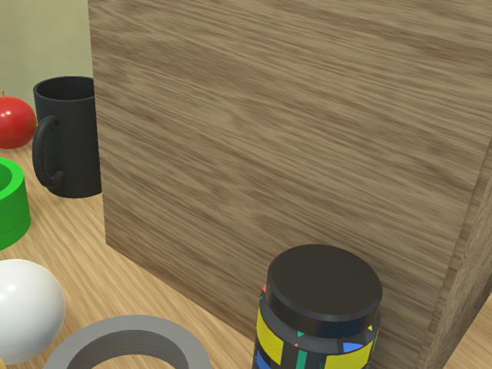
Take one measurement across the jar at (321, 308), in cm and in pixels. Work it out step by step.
Actual span ≈ 6.0 cm
Opposite edges: (259, 304), (379, 313)
Span in the image = √((379 − 259)² + (313 − 304)²) = 120 px
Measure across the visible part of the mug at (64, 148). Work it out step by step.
Actual span ≈ 12.0 cm
Opposite edges: (59, 77), (68, 197)
Span in the image = √((68 − 59)² + (197 − 77)²) = 120 px
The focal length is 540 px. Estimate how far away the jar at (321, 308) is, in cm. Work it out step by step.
Distance = focal length × actual span ÷ span in the image = 540 × 6.0 ÷ 120 = 27.0 cm
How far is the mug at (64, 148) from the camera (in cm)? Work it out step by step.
Distance = focal length × actual span ÷ span in the image = 540 × 12.0 ÷ 120 = 54.0 cm
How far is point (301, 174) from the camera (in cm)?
30.7
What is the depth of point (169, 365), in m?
0.370
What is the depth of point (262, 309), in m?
0.275
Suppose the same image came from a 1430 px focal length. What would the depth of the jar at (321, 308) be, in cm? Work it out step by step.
Distance = focal length × actual span ÷ span in the image = 1430 × 6.0 ÷ 120 = 71.5 cm
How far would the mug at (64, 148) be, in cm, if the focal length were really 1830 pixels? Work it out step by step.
Distance = focal length × actual span ÷ span in the image = 1830 × 12.0 ÷ 120 = 183.0 cm
